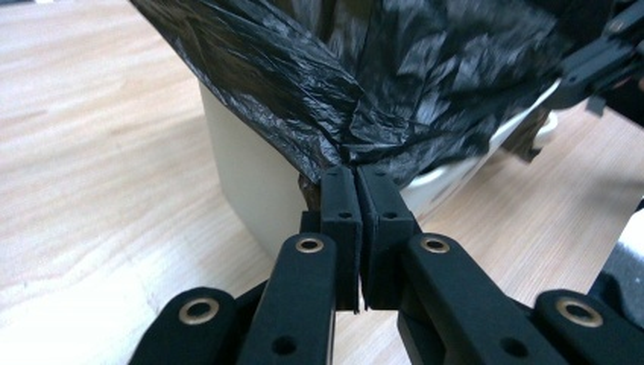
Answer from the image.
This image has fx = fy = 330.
1. How far into the scene is the surface at [362, 139], counting from the camera?
A: 21.3 centimeters
B: 12.4 centimeters
B
2. How far into the scene is the surface at [296, 136], counting from the camera?
A: 20.7 centimeters
B: 12.2 centimeters
B
3. How far into the scene is the surface at [299, 58], counting from the camera?
A: 22.3 centimeters
B: 13.0 centimeters
B
4. How far into the scene is the surface at [538, 274], counting from the camera?
A: 14.0 centimeters
B: 93.1 centimeters
C: 26.3 centimeters
D: 49.5 centimeters
C
5. How far into the scene is the surface at [214, 276], counting from the camera?
A: 22.3 centimeters
B: 13.6 centimeters
A
